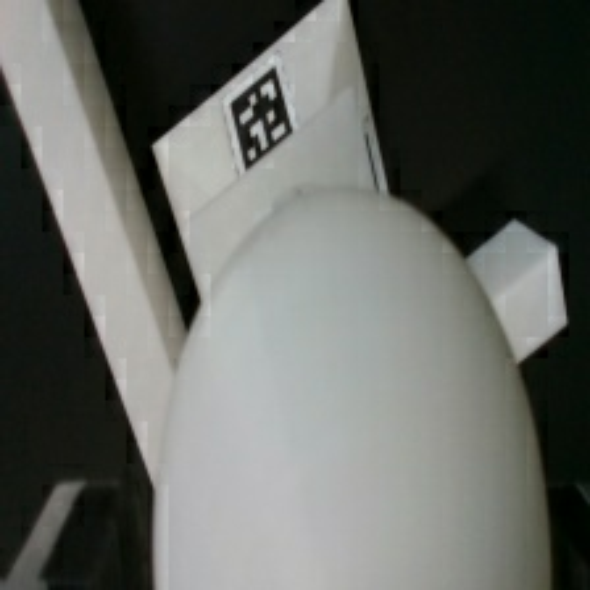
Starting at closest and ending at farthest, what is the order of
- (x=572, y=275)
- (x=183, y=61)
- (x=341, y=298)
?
(x=341, y=298) → (x=183, y=61) → (x=572, y=275)

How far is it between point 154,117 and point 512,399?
0.158m

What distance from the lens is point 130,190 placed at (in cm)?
16.8

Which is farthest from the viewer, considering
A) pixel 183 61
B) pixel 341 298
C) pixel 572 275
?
pixel 572 275

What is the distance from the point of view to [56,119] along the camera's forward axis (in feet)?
0.483

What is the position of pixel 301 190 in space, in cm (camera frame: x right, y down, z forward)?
(0.1, -1.7, 12.9)

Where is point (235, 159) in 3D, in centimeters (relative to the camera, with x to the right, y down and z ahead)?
(-2.6, -3.0, 16.9)

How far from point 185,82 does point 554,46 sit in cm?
16.6

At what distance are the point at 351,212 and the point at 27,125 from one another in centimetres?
13.5

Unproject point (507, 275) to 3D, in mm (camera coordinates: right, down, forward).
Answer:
(90, -4, 180)

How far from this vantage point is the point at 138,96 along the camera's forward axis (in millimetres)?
177

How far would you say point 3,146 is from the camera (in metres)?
0.177

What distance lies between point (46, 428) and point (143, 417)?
0.217 ft

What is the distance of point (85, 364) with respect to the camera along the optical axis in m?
0.195

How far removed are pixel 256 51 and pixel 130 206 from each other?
0.209ft

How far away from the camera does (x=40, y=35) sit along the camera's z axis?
143 mm

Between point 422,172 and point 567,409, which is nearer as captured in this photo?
point 422,172

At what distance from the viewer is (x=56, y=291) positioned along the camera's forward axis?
18.9cm

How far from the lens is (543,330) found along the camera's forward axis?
0.586ft

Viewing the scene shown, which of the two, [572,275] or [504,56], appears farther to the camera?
[572,275]

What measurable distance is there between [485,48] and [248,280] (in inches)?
6.61

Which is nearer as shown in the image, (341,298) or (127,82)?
(341,298)

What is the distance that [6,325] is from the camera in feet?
0.620
